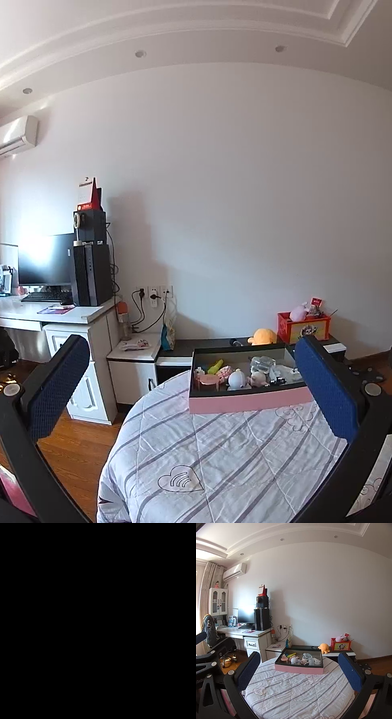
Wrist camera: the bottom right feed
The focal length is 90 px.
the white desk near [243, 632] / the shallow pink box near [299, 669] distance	127.9 cm
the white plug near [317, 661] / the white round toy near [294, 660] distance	13.5 cm
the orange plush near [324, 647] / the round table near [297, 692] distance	110.4 cm
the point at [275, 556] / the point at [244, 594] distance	111.8 cm
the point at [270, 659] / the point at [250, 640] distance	46.0 cm
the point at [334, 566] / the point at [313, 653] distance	163.4 cm
